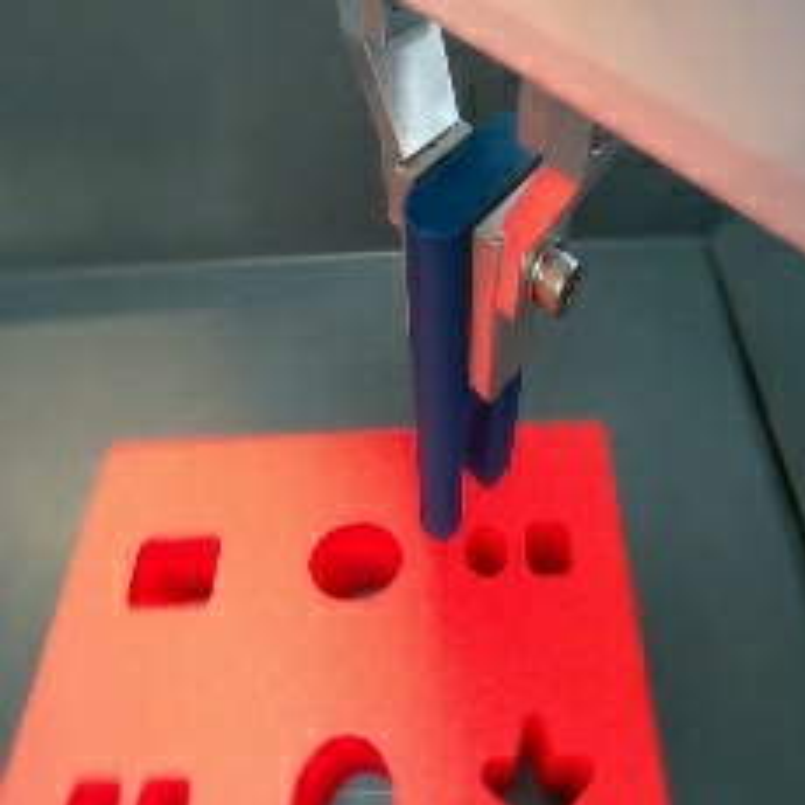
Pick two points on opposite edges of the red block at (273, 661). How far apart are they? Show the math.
Actual size ≈ 22.7 cm
Opposite edges: (43, 661), (642, 661)
Apparent size = 642 - 43 = 599 px
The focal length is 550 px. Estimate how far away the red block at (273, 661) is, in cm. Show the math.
Depth = focal length * actual size / apparent size = 550 * 22.7 / 599 = 20.8 cm
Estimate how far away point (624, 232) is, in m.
0.367
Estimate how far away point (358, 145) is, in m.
0.333
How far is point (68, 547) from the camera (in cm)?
28.5
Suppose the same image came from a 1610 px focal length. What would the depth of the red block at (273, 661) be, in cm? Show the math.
Depth = focal length * actual size / apparent size = 1610 * 22.7 / 599 = 61.0 cm
